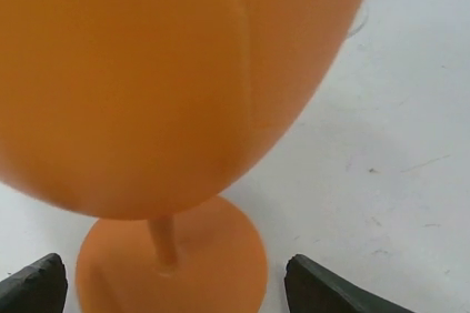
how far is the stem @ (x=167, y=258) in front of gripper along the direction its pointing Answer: 0.9 cm.
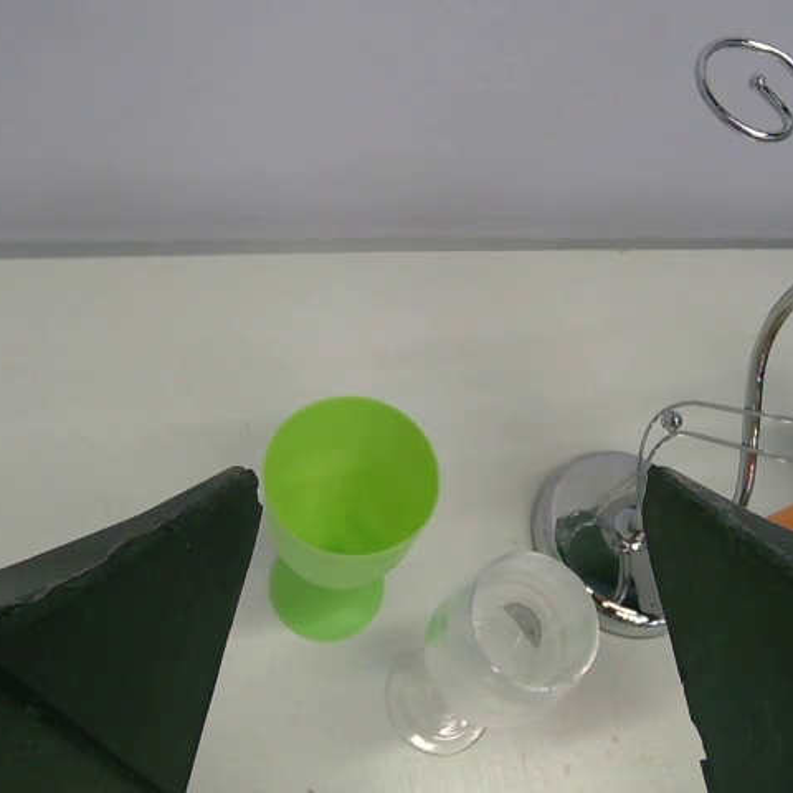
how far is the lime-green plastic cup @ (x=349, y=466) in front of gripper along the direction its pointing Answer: 12.0 cm.
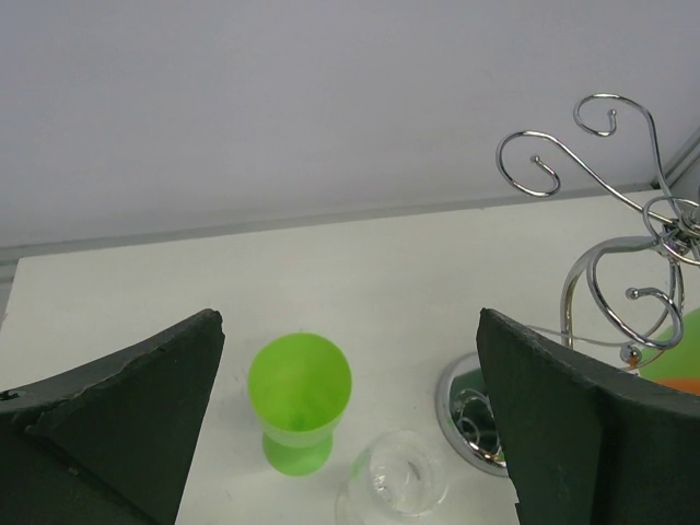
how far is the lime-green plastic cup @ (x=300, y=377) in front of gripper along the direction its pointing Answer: 9.4 cm.
